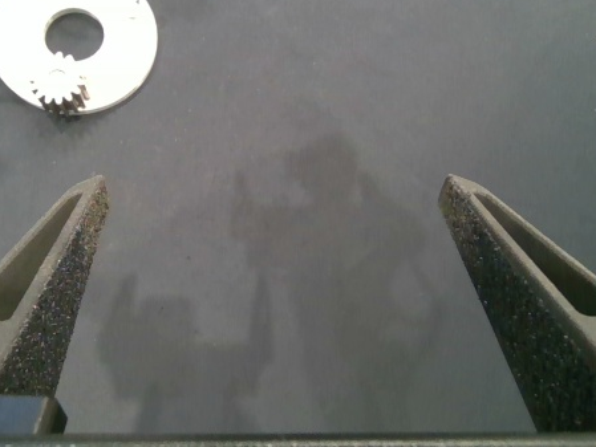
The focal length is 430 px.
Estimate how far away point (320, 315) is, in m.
0.35
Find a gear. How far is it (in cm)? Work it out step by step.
Position in the image: (59, 88)
Opposite edges: (47, 66), (77, 112)
Apparent size = √((77 − 47)² + (112 − 66)²) = 55 px
Physical size ≈ 4.5 cm
Distance = focal length × physical size ÷ apparent size = 430 × 4.5 ÷ 55 = 35.2 cm
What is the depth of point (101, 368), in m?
0.33
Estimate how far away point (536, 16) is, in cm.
43.6
